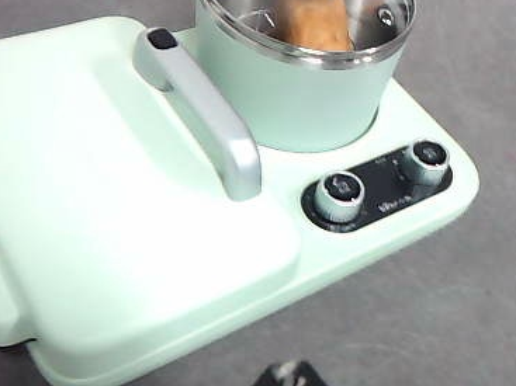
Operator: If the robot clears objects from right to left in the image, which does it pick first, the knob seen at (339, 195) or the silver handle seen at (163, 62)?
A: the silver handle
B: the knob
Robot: B
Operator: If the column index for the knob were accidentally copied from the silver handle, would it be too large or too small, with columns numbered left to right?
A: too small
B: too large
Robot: A
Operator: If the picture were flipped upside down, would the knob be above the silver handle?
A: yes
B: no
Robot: A
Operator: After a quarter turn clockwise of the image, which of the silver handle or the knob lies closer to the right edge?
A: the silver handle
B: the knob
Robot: A
